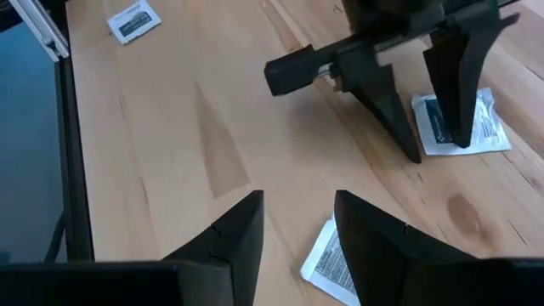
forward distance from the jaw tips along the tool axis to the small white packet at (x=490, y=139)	0.085 meters
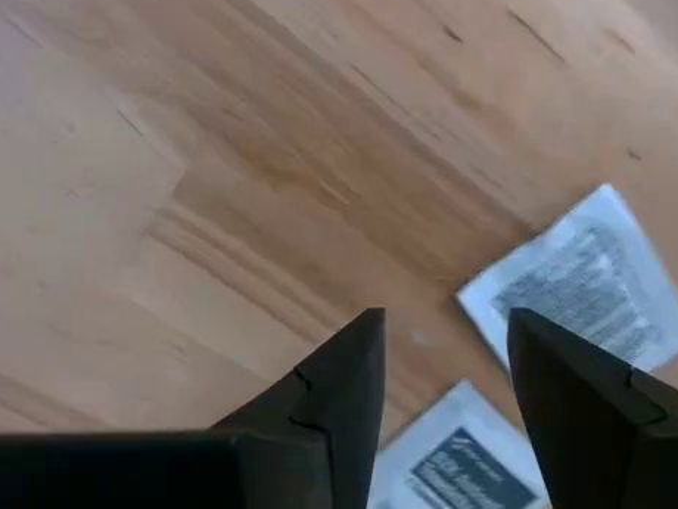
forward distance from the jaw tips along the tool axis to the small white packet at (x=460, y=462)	0.013 meters
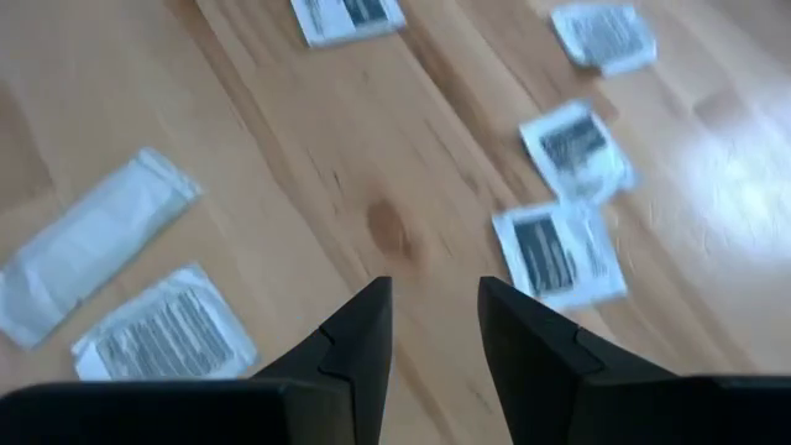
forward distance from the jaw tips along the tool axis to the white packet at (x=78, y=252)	0.053 meters
